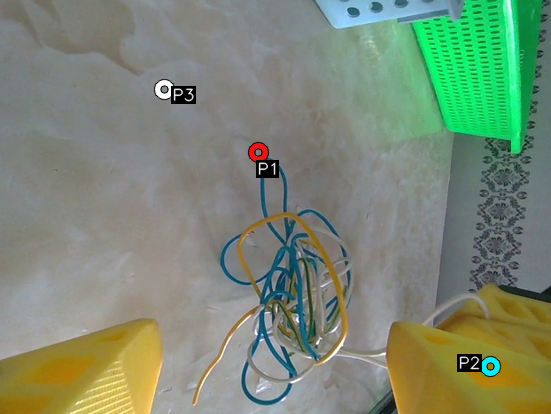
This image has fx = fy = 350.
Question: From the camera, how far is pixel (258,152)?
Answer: 20.0 centimeters

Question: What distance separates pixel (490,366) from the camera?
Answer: 7.2 centimeters

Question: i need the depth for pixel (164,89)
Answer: 14.9 centimeters

